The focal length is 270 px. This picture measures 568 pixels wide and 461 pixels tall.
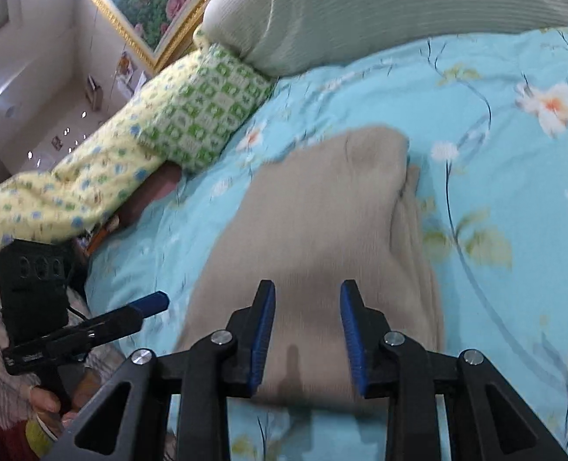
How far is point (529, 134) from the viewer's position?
0.571 feet

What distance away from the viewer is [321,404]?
0.489 feet

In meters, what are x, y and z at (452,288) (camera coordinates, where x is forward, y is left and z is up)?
(0.160, -0.116, -0.042)

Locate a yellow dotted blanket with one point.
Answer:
(61, 189)

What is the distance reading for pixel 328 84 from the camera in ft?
1.50

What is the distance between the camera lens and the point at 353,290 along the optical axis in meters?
0.11

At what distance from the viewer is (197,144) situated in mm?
599

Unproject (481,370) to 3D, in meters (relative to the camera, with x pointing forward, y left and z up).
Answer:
(0.055, -0.056, -0.041)

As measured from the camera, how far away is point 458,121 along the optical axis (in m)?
0.24

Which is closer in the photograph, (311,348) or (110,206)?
(311,348)

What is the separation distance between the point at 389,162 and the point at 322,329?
0.14 metres

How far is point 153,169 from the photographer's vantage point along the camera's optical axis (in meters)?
0.60

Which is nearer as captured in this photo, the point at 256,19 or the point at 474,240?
the point at 474,240

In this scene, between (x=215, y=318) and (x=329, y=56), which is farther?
(x=329, y=56)

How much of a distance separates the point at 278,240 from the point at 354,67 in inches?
16.50

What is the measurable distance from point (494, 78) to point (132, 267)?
0.70 meters

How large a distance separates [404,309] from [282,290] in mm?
85

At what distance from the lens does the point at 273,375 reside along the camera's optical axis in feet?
0.54
